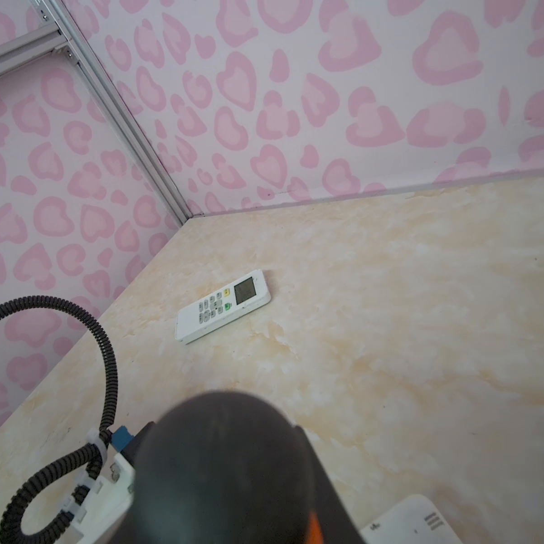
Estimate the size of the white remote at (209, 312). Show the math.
True span ≈ 12.8 cm
Edges: (176, 330), (265, 284)
Span in the image = sqrt((265 - 176)^2 + (330 - 284)^2) = 100 px
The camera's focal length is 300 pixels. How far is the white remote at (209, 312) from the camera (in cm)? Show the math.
Depth = focal length * true span / span in the image = 300 * 12.8 / 100 = 38.4 cm
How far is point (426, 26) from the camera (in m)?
0.307
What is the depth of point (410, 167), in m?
0.403
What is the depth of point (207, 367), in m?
0.344
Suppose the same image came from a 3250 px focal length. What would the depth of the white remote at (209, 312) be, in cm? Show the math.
Depth = focal length * true span / span in the image = 3250 * 12.8 / 100 = 416.0 cm
